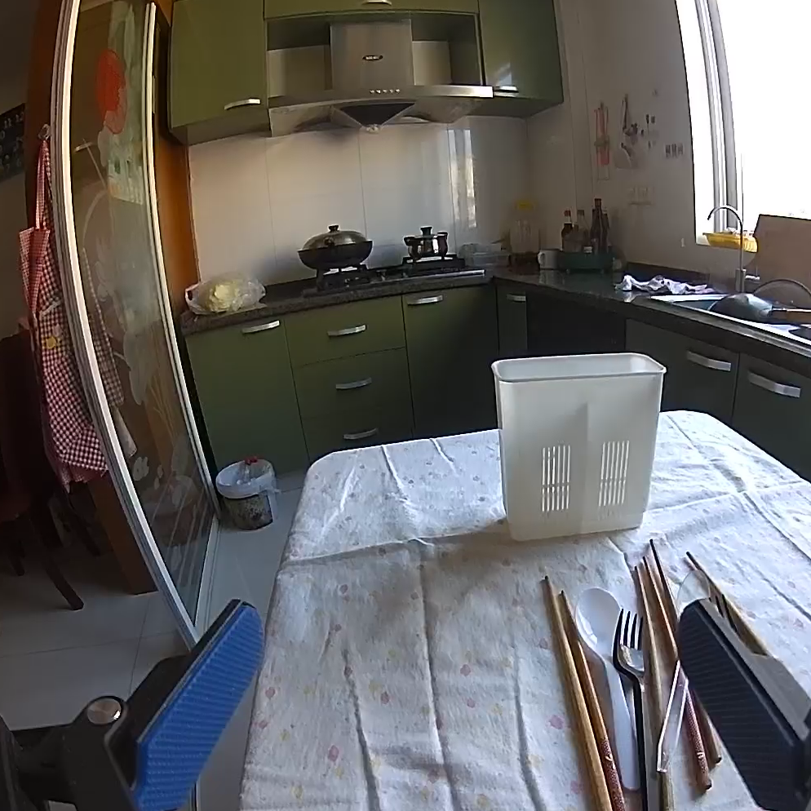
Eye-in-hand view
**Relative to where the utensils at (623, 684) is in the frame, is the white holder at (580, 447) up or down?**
up

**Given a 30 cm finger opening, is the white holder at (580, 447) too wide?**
No

